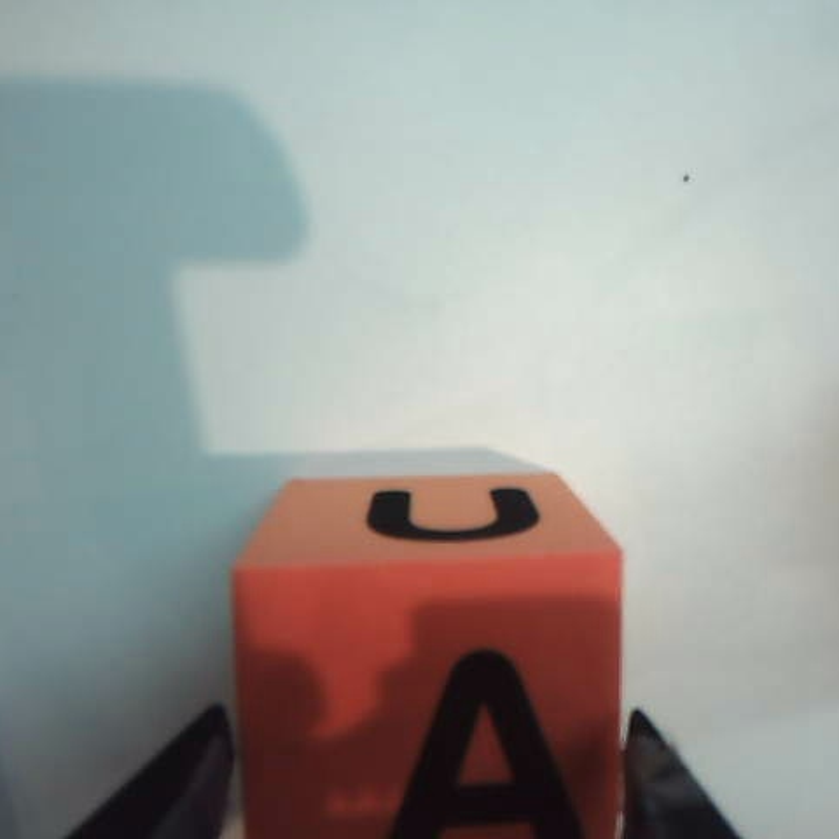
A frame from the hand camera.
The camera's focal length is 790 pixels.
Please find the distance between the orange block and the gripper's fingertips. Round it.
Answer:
2 cm
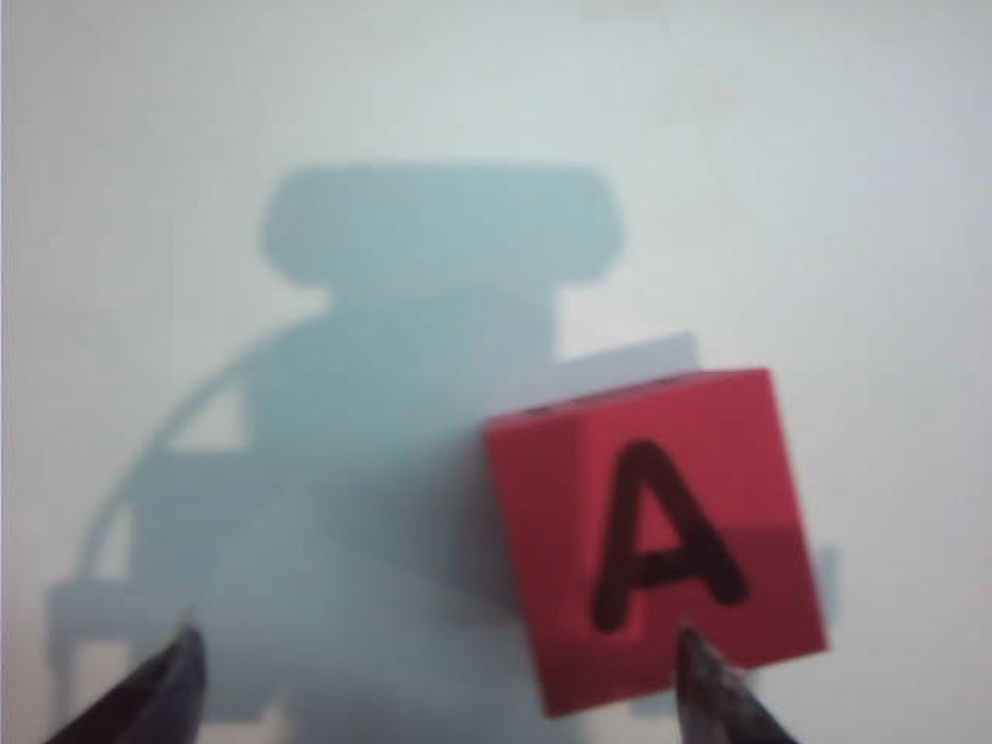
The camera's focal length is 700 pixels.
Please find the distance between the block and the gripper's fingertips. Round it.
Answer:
4 cm
